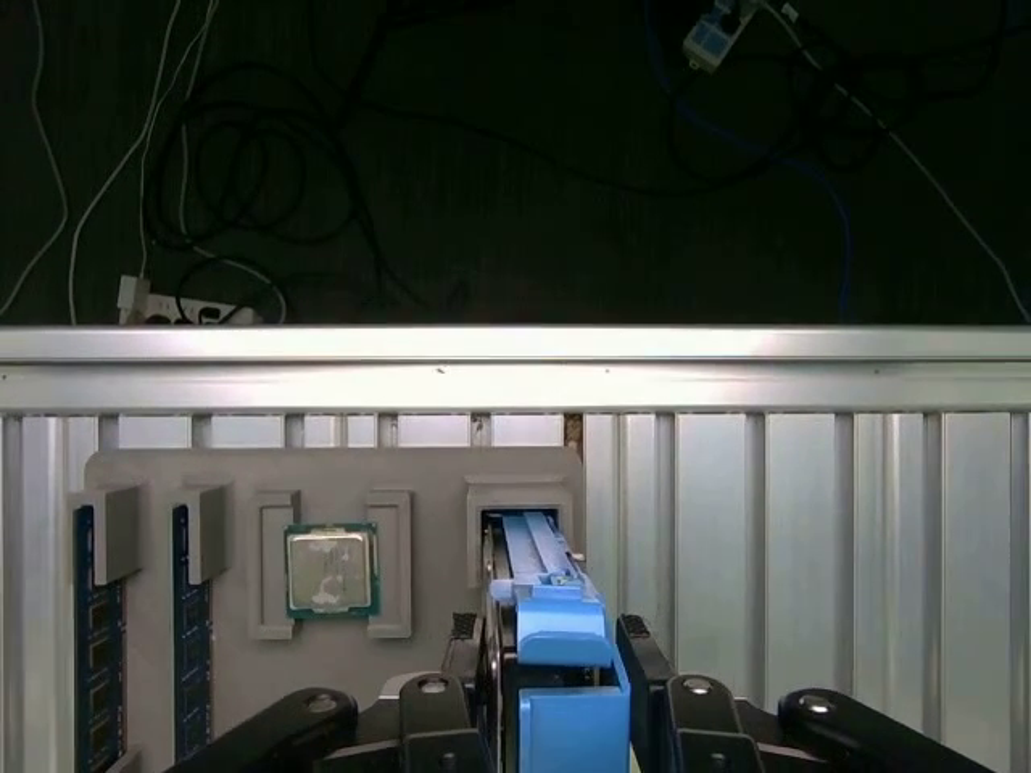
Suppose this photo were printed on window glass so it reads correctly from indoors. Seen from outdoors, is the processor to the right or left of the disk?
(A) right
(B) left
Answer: A
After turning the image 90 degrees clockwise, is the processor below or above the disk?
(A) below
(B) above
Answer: B
